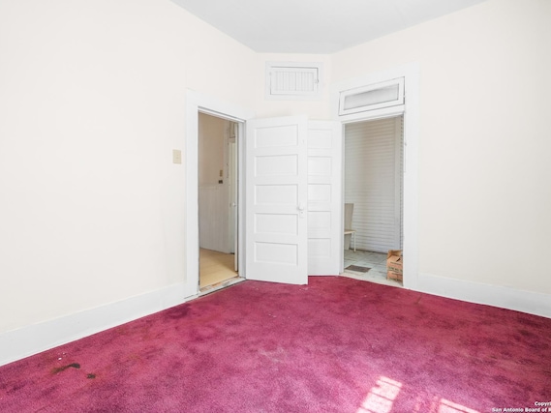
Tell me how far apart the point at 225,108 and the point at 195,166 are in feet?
2.93

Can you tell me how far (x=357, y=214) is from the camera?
5.85m

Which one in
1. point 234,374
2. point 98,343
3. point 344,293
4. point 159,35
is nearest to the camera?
point 234,374

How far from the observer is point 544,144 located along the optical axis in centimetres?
271

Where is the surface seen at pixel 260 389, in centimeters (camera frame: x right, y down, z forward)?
(-9, 104, 161)

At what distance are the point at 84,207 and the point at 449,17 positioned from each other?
13.5 ft

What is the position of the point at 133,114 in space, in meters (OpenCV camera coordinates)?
(-1.31, -0.84, 2.55)

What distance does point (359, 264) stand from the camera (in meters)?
4.57

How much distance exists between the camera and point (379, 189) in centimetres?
557

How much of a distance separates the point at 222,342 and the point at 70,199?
5.31 ft

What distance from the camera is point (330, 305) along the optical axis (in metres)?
2.91

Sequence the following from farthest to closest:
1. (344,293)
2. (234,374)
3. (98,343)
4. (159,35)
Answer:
(344,293), (159,35), (98,343), (234,374)

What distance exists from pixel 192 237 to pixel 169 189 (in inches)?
23.0

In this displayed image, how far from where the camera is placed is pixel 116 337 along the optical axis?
2199 millimetres

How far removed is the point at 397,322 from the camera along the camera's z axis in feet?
8.30

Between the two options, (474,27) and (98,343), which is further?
(474,27)

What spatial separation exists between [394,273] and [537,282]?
52.8 inches

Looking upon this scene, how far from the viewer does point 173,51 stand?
2.89 metres

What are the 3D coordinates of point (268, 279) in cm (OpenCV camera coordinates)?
(-9, 95, 369)

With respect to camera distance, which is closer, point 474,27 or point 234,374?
point 234,374

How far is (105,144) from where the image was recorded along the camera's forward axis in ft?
7.73

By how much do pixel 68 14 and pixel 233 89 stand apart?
184 cm

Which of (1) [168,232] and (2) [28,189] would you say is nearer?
(2) [28,189]
